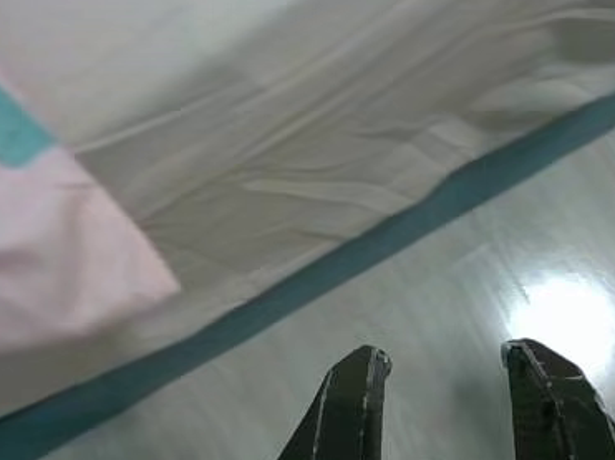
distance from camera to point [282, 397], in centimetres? 69.5 centimetres.
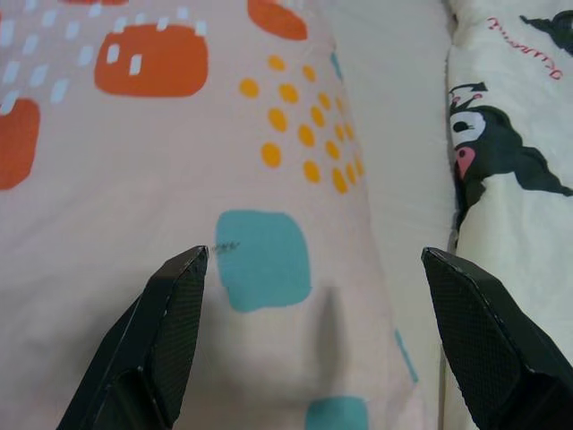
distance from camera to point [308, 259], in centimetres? 19.2 centimetres.
